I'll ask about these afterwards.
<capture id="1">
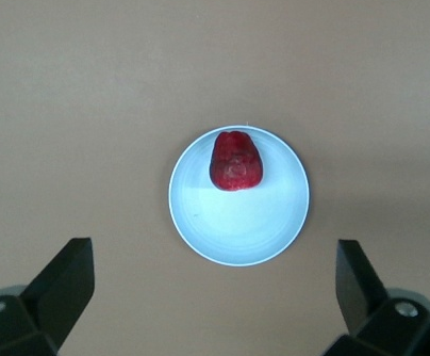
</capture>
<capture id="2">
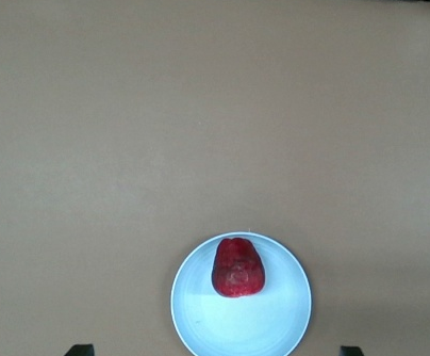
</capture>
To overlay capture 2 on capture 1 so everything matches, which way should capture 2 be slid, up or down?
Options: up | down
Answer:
up
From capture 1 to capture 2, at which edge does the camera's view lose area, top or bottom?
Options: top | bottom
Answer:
bottom
